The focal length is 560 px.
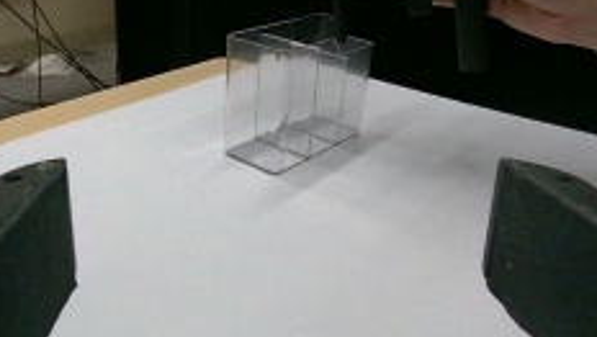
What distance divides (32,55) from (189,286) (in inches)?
62.85

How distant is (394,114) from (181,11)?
3.524ft

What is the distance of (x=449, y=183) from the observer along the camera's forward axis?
0.456 meters

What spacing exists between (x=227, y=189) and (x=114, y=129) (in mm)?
145

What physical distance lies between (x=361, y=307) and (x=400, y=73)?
987mm

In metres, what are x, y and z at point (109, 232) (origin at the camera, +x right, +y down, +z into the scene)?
(-0.123, 0.042, 0.352)

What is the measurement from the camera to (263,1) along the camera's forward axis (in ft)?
4.594

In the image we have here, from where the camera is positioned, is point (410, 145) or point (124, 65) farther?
point (124, 65)

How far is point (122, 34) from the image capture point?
1.539m

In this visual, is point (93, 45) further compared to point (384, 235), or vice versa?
point (93, 45)

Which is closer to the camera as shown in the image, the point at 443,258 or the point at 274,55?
the point at 443,258

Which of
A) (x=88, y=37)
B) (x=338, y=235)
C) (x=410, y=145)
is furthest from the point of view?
(x=88, y=37)

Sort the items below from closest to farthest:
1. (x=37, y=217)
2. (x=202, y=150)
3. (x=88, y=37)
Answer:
(x=37, y=217) < (x=202, y=150) < (x=88, y=37)

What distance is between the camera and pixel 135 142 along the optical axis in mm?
472

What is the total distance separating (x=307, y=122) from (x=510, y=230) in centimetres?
35.5

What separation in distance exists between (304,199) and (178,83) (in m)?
0.325

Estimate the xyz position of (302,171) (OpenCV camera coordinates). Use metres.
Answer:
(0.002, 0.002, 0.454)

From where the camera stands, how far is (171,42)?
156.9 centimetres

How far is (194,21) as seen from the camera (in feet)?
4.946

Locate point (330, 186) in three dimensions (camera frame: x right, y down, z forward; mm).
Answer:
(23, 14, 436)

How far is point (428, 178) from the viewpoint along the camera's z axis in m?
0.462

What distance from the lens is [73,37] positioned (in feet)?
5.680

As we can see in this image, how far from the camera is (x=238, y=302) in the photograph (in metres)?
0.309
